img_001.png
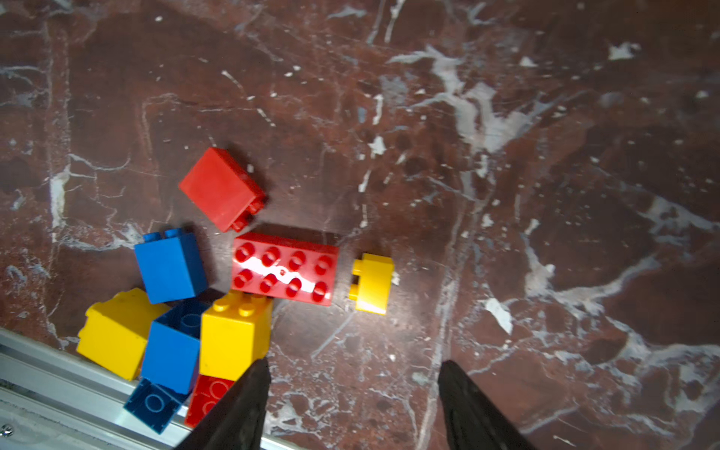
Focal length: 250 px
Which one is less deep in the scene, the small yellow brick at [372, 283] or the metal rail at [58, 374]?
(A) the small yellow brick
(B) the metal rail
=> (A)
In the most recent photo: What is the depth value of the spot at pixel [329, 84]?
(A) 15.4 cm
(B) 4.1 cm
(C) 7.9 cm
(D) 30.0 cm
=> (A)
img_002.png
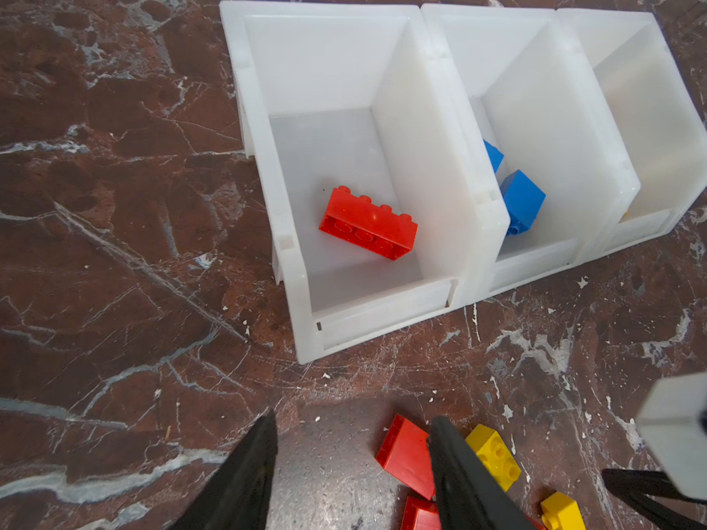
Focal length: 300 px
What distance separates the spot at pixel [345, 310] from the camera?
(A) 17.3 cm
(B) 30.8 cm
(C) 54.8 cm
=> (A)
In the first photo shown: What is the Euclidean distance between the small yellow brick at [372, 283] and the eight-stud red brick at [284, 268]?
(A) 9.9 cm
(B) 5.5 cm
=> (B)
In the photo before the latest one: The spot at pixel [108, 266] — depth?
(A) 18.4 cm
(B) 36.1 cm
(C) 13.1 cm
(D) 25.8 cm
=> (A)
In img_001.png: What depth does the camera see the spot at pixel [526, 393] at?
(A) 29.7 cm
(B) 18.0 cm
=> (B)
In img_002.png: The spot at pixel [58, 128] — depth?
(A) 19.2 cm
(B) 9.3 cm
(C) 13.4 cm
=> (A)
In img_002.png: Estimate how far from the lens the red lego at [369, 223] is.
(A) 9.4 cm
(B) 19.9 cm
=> (B)
